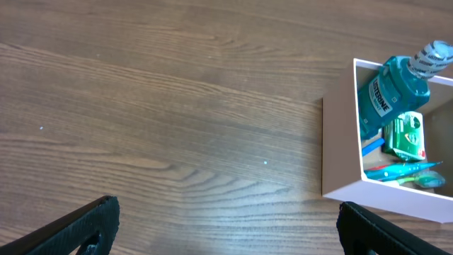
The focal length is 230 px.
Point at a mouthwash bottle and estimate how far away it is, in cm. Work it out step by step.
Location: (395, 93)
Edge pixels: (387, 61), (416, 108)
Apparent size = sqrt((416 - 387)^2 + (108 - 61)^2) = 55 px
True size ≈ 7.3 cm
Depth = focal length * true size / apparent size = 230 * 7.3 / 55 = 30.5 cm
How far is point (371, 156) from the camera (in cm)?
37.7
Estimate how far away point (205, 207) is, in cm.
32.3
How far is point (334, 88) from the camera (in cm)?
36.9
